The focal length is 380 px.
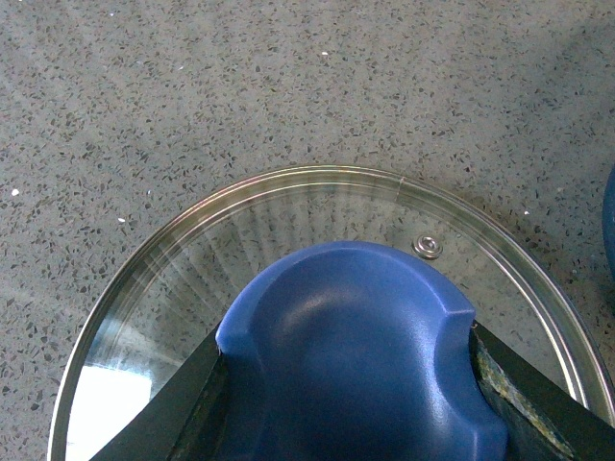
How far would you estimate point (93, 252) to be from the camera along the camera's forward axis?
15.8 centimetres

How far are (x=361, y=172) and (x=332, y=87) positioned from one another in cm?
5.8

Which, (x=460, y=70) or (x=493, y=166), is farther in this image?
(x=460, y=70)

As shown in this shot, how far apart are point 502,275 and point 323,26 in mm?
164

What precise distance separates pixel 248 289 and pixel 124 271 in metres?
0.084

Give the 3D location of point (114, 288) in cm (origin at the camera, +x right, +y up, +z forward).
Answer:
(-7.2, -2.0, 14.3)

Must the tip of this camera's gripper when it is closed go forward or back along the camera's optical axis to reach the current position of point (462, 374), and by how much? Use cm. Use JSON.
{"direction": "back", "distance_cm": 2.2}

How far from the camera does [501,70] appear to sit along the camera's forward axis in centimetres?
19.9

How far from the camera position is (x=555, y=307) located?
13.4 centimetres

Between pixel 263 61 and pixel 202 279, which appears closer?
pixel 202 279

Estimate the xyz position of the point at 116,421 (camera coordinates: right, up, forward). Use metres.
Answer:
(-0.064, -0.063, 0.129)

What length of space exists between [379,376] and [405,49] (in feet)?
0.602

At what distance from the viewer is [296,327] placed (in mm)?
86

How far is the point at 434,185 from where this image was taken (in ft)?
0.556

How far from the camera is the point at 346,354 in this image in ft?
0.284

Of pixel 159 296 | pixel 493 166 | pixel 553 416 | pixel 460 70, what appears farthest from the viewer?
pixel 460 70

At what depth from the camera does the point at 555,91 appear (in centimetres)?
19.3

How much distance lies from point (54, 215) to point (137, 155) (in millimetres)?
44

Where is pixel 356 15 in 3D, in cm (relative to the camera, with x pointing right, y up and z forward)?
(2.9, 12.6, 21.8)

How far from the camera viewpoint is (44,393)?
134 mm

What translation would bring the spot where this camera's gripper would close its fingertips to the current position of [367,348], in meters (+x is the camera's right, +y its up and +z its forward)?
(0.005, -0.004, -0.015)

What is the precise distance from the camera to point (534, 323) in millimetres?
137

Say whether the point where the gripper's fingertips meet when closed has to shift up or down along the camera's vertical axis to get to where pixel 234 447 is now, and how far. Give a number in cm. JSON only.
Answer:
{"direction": "down", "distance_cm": 1.8}

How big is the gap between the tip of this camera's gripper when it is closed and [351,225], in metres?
0.064

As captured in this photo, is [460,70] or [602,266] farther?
[460,70]

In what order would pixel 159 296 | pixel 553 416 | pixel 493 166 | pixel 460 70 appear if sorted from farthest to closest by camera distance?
1. pixel 460 70
2. pixel 493 166
3. pixel 159 296
4. pixel 553 416

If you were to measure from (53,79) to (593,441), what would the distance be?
25.6cm
